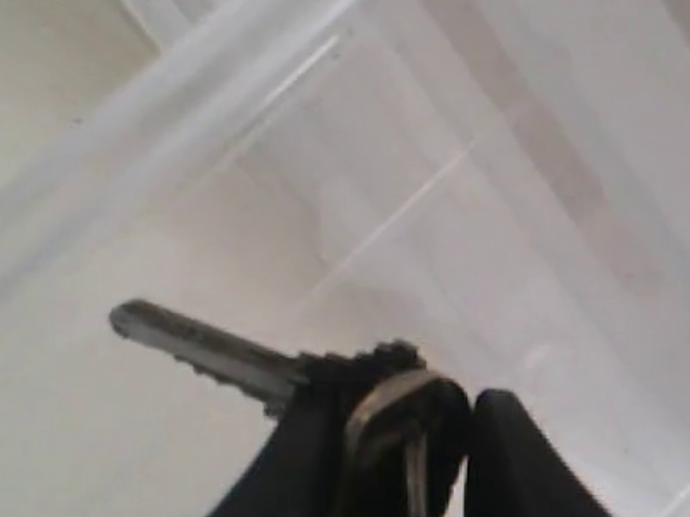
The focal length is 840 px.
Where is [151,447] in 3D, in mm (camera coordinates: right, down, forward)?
(-57, 56, 259)

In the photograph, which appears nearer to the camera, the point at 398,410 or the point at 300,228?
the point at 398,410

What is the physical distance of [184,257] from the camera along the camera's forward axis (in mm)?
259

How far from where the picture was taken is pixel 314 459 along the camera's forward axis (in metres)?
0.09

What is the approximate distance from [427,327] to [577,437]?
0.233ft

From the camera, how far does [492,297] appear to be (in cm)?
28.6

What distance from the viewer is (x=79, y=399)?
25.3 centimetres

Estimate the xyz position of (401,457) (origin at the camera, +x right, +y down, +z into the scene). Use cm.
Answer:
(0.7, 2.3, 9.9)

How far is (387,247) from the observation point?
0.903 feet

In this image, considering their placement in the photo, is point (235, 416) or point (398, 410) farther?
point (235, 416)

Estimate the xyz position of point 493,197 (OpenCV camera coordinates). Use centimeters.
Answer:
(5.1, -2.1, 28.3)

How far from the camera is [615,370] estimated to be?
0.30m

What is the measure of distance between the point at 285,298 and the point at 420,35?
0.10m

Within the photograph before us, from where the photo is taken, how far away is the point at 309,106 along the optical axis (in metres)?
0.27

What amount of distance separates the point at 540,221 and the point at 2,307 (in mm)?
171

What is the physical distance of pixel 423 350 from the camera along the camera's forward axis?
0.922 ft

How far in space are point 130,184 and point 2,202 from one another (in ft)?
0.11

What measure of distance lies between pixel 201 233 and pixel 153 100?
4.2 centimetres

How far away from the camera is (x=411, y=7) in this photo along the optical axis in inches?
10.71

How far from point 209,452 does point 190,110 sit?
104mm

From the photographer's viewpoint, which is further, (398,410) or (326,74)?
(326,74)
